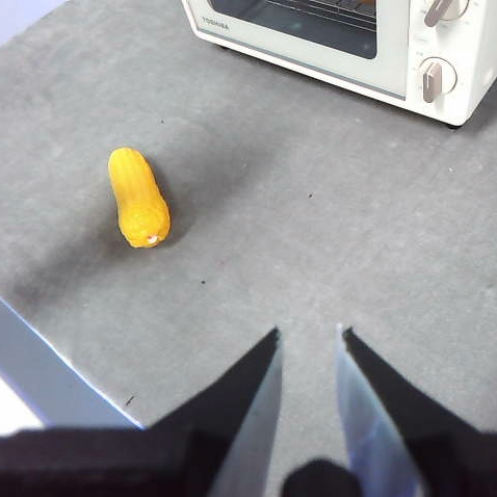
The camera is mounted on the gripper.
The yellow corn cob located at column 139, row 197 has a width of 4.3cm.
